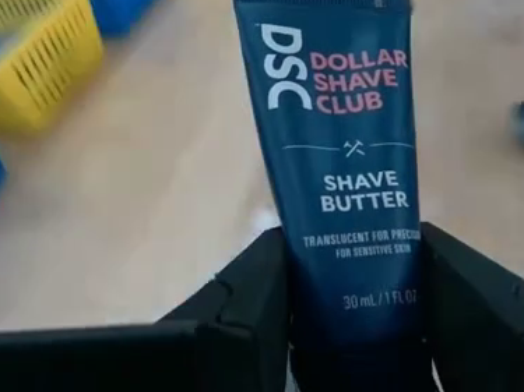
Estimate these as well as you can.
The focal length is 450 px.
the shave butter tube located at <337, 141> height off gripper centerline, wrist view: Up 3.0 cm.
the shave butter tube located at <337, 141> offset from gripper (L/R): Left 0.5 cm.
